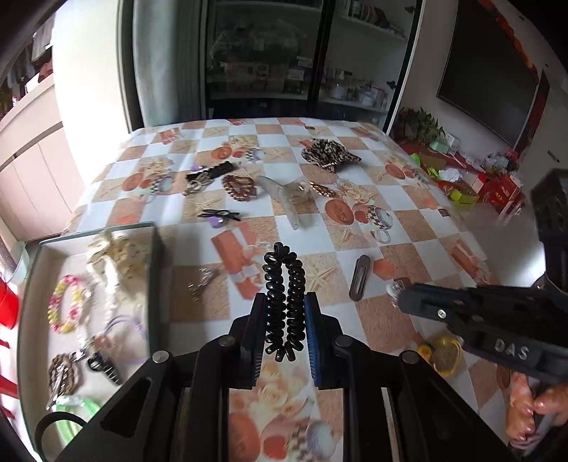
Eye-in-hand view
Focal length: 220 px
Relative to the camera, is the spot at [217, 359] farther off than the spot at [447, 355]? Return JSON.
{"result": false}
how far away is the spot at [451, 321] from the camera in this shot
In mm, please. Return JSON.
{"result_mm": 101}
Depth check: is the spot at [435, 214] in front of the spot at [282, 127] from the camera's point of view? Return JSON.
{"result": true}
